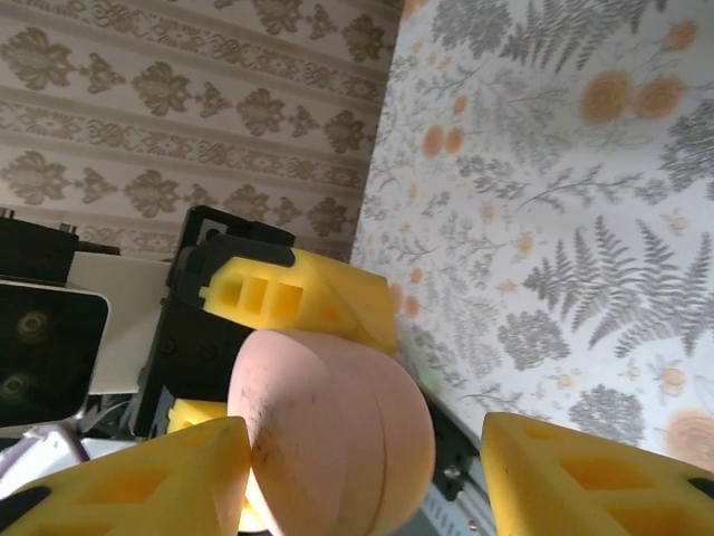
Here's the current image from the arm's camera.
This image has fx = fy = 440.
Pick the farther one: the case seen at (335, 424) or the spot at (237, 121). the spot at (237, 121)
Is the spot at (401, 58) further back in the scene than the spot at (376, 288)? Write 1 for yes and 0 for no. 1
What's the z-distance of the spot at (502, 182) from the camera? 42.2 centimetres
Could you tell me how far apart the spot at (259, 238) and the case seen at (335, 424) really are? 11.3 centimetres
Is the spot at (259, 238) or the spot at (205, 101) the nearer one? the spot at (259, 238)
